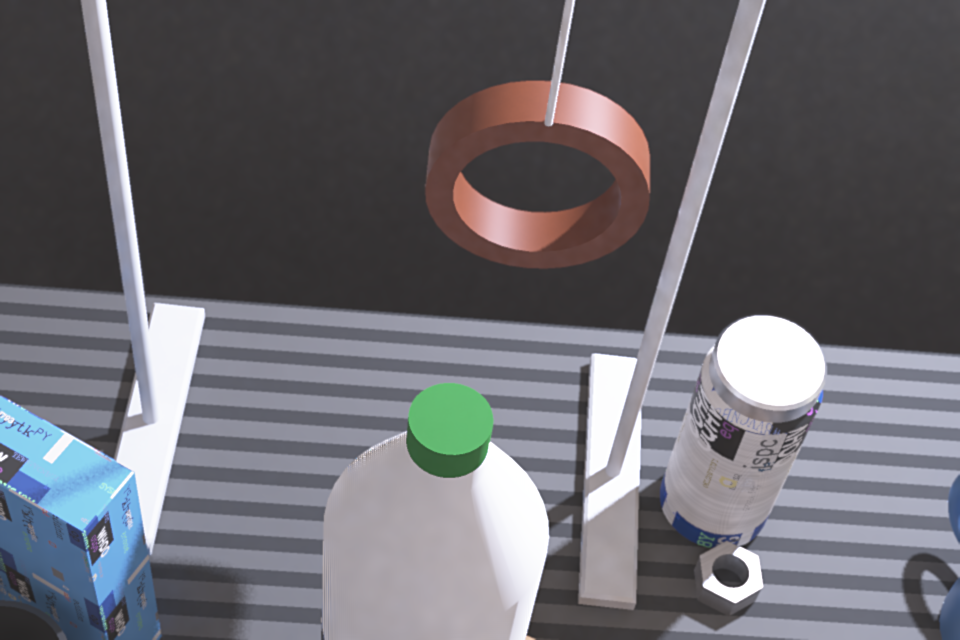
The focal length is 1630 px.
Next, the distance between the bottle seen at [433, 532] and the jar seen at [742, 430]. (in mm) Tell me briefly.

My estimate is 262 mm.

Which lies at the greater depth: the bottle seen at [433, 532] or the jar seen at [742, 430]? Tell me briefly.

The jar sits farther back.

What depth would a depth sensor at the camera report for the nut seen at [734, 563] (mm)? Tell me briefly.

It's about 893 mm away.

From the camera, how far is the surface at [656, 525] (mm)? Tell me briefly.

Roughly 913 mm from the viewpoint.

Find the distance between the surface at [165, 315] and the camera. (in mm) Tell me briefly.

That's 954 mm.

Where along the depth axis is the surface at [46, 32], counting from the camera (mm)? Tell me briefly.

The depth is 1124 mm.

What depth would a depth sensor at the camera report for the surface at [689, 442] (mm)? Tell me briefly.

851 mm.

